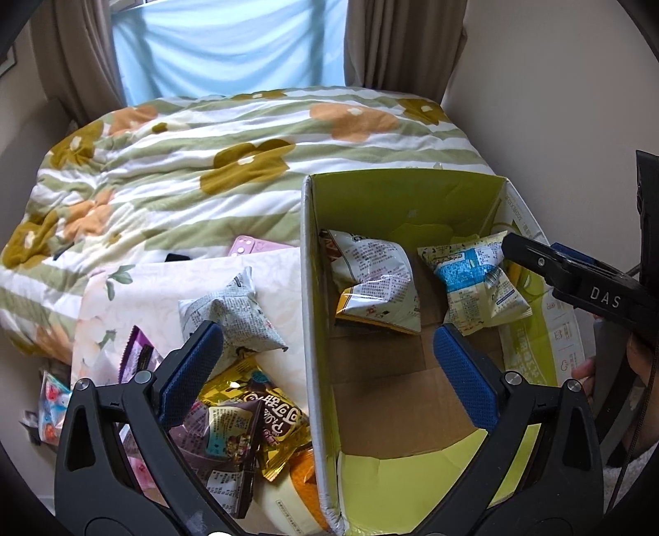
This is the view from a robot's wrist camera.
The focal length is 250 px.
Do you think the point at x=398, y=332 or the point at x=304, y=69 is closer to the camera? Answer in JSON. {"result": "point at x=398, y=332"}
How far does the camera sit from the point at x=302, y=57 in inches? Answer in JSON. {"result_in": 40.7}
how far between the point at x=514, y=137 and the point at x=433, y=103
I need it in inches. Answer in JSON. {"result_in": 17.2}
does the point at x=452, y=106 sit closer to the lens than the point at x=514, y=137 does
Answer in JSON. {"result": false}
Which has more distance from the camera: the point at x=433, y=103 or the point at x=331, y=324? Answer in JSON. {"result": "point at x=433, y=103"}
